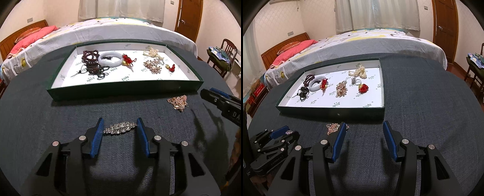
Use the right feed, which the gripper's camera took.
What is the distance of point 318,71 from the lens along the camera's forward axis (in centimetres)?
33.3

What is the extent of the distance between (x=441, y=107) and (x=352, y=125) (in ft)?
0.67

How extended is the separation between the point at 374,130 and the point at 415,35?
206.3cm

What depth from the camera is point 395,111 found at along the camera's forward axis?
0.18 m

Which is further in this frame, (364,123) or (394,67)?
(394,67)

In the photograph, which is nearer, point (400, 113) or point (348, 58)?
point (400, 113)

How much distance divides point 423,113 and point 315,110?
22.0cm

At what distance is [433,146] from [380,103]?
0.14m

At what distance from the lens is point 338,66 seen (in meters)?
0.31

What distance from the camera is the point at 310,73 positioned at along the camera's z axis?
1.112 ft

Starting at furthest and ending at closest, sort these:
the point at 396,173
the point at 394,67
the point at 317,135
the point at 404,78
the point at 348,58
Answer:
the point at 348,58 → the point at 394,67 → the point at 404,78 → the point at 317,135 → the point at 396,173

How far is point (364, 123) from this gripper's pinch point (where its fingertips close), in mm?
39

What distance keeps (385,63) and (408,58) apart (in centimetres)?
14.1

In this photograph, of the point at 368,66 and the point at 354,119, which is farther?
the point at 368,66

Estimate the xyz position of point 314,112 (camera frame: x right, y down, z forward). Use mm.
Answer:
(-105, 22, 170)

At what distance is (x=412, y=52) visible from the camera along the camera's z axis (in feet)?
1.35

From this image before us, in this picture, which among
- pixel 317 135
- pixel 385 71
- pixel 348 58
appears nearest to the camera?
pixel 317 135

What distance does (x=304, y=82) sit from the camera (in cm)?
30.3

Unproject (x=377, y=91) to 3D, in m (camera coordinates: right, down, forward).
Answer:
(0.031, -0.022, 0.220)

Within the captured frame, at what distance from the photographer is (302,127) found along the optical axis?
17.4cm

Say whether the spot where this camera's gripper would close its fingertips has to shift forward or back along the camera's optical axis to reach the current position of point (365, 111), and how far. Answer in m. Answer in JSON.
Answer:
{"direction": "forward", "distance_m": 0.021}

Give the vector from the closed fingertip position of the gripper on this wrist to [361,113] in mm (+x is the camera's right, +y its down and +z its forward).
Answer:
(-7, -15, 27)

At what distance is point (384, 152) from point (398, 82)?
0.19 m

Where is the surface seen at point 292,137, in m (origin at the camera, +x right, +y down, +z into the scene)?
(-0.144, 0.072, 0.132)

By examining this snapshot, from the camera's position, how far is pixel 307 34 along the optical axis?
1.49 m

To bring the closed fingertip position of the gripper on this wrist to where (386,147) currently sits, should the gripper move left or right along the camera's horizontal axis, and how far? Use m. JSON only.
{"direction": "right", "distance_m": 0.032}

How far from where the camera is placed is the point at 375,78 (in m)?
0.26
